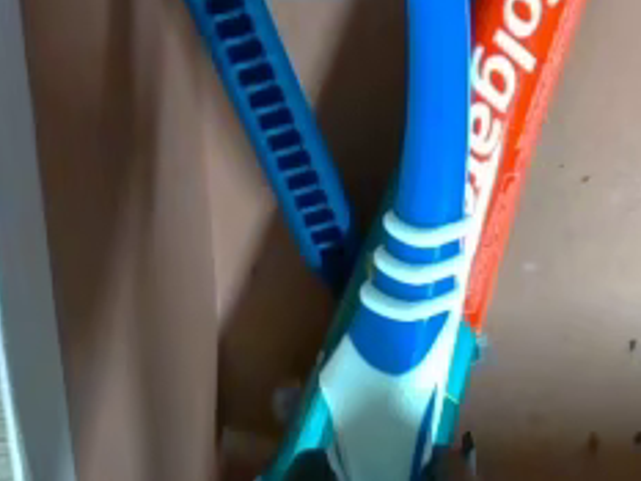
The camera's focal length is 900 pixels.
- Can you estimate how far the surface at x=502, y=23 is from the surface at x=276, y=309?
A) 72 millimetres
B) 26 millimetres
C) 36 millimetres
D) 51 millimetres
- A)
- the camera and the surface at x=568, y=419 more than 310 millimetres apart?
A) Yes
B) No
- B)
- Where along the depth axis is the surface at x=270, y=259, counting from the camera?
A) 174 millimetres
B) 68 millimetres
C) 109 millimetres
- A)
